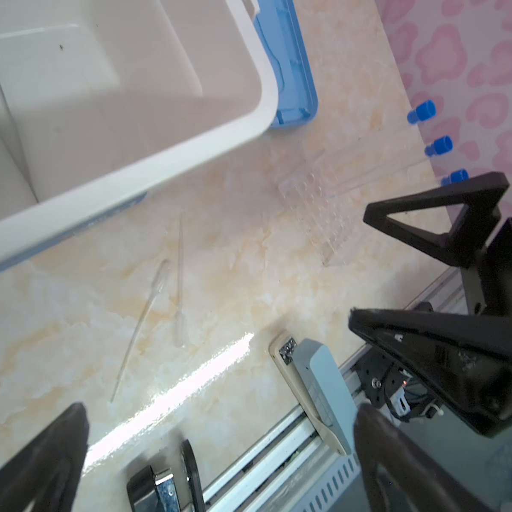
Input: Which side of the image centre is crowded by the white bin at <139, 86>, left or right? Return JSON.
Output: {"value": "left"}
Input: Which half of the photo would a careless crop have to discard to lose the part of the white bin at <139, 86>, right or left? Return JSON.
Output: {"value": "left"}
